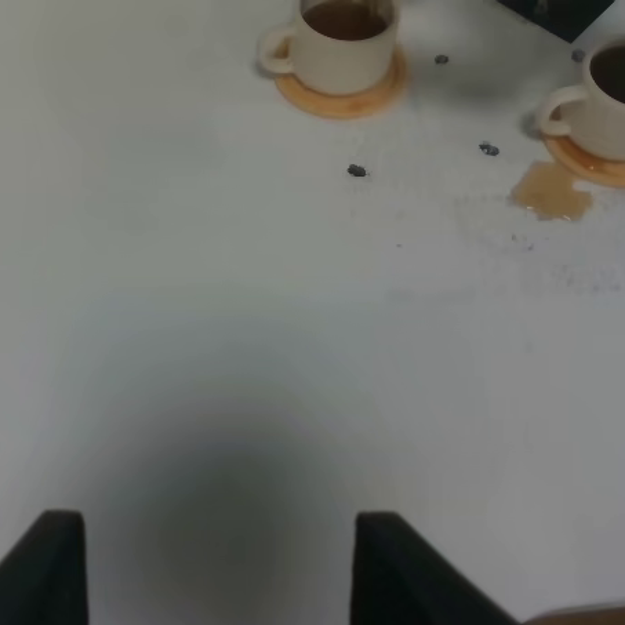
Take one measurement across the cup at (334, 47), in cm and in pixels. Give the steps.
True span ≈ 7.3 cm
Edge pixels: (258, 47), (395, 47)
Span in the image = 395 − 258 = 137 px
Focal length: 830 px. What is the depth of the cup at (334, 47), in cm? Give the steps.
Depth = focal length × true span / span in the image = 830 × 7.3 / 137 = 44.2 cm
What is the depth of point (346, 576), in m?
0.332
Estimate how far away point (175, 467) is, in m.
0.355
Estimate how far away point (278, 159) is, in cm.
44.3
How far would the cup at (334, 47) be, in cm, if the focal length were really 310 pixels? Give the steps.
Depth = focal length × true span / span in the image = 310 × 7.3 / 137 = 16.5 cm
